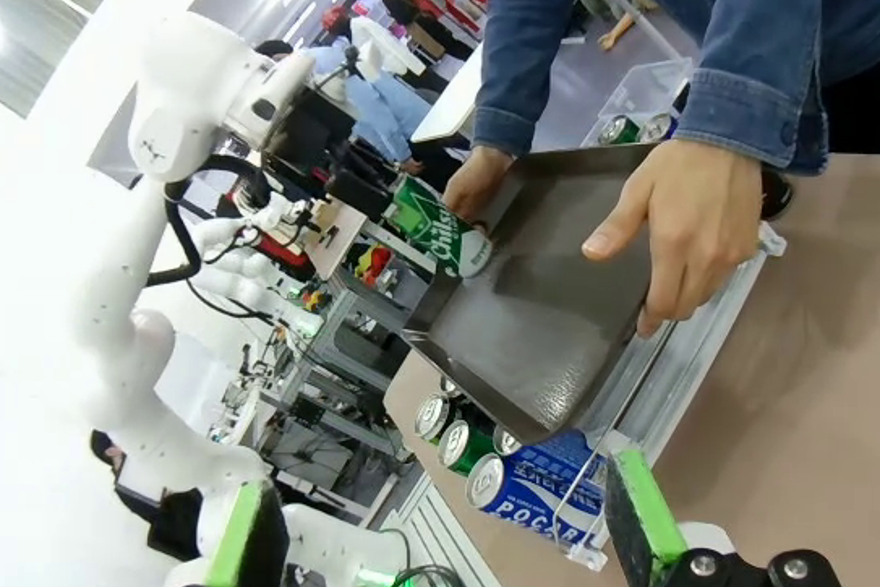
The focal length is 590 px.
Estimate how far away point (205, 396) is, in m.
3.04
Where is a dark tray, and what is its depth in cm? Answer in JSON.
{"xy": [529, 334], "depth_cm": 58.3}
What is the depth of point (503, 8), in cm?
70.3
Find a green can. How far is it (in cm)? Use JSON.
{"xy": [464, 445], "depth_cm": 56.9}
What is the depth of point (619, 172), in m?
0.60
